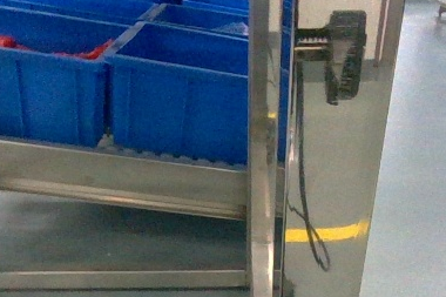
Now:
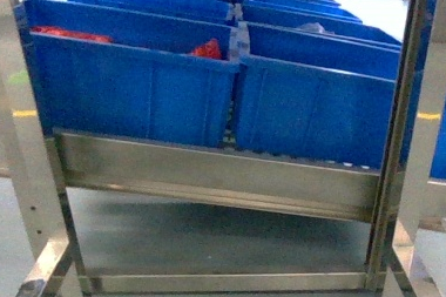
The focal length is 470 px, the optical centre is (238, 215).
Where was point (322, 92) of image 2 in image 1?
[191, 90]
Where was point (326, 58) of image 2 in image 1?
[234, 57]
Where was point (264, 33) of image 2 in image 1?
[167, 33]
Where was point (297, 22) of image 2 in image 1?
[221, 22]
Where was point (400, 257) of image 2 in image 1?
[257, 255]
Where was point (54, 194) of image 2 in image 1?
out of view
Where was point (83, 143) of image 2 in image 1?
out of view
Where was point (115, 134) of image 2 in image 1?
out of view
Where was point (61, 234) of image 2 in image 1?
out of view
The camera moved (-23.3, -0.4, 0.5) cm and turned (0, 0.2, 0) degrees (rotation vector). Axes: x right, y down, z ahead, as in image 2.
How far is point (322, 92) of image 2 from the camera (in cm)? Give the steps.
Match in image 1: (191, 90)
Lens distortion: small
With the camera's turn undone = (191, 90) rotated by (0, -0.2, 0) degrees = (189, 90)
Parallax in x = 189 - 322 = -133 px
Pixels from centre = 189 - 238 = -49 px
Depth = (focal length · move right - pixels from centre · move ahead) / parallax = (470 · (-23.3) - (-49) · 0.5) / (-133) = (-10951 - (-24.5)) / (-133) = -10926.5 / (-133) = 82.2 cm
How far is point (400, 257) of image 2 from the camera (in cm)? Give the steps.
Match in image 1: (257, 255)
Lens distortion: small
With the camera's turn undone = (257, 255) rotated by (0, -0.2, 0) degrees = (255, 255)
Parallax in x = 255 - 400 = -145 px
Pixels from centre = 255 - 238 = 17 px
Depth = (focal length · move right - pixels from centre · move ahead) / parallax = (470 · (-23.3) - 17 · 0.5) / (-145) = (-10951 - 8.5) / (-145) = -10959.5 / (-145) = 75.6 cm
